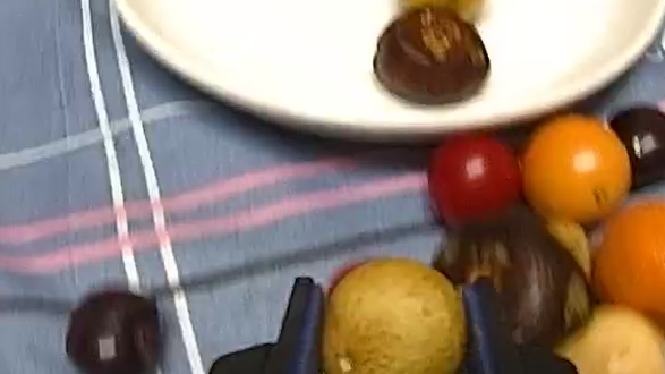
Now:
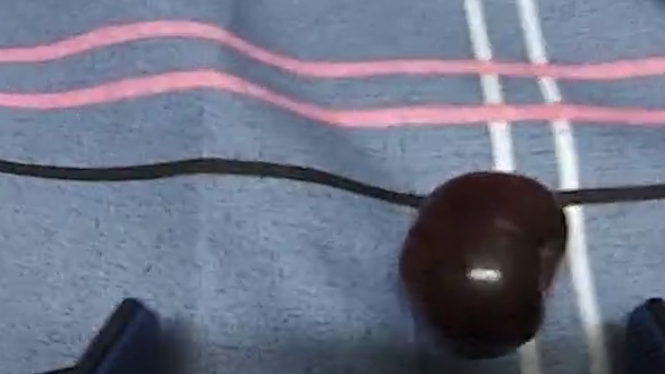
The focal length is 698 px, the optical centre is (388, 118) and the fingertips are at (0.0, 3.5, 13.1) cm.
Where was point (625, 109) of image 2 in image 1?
[209, 221]
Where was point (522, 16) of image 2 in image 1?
[143, 168]
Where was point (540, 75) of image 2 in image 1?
[154, 208]
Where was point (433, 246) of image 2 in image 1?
[80, 339]
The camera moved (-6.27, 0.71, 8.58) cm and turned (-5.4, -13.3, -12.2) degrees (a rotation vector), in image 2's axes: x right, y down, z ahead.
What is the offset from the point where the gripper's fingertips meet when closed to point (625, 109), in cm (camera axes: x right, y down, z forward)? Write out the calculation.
Match in image 1: (209, 221)
Lens distortion: small
With the camera's turn undone = (209, 221) rotated by (5.4, 13.3, 12.2) degrees = (364, 131)
Disparity in x = 364 - 625 = -261 px
Pixels from centre = 364 - 388 = -24 px
Depth = (focal length · move right - pixels from centre · move ahead) / disparity = (698 · (-6.27) - (-24) · 8.58) / (-261) = (-4376.46 - (-205.92)) / (-261) = -4170.54 / (-261) = 16.0 cm
Right of the camera ≈ 5.7 cm
Down from the camera ≈ -0.2 cm
Offset = (right, down, depth) - fingertips = (5.7, -0.2, 16.0) - (0.0, 3.5, 13.1) = (5.7, -3.7, 2.9) cm
Between the fingers? no
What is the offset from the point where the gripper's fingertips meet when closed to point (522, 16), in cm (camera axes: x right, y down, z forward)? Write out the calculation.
Match in image 1: (143, 168)
Lens distortion: too large to triangulate
Depth ≈ 16.6 cm
Right of the camera = (x - centre x) · depth / focal length = (522 - 388) · 16.6 / 698 = 3.2 cm
Down from the camera = (y - centre y) · depth / focal length = (16 - 118) · 16.6 / 698 = -2.4 cm
Offset = (right, down, depth) - fingertips = (3.2, -2.4, 16.6) - (0.0, 3.5, 13.1) = (3.2, -5.9, 3.5) cm
Between the fingers? no
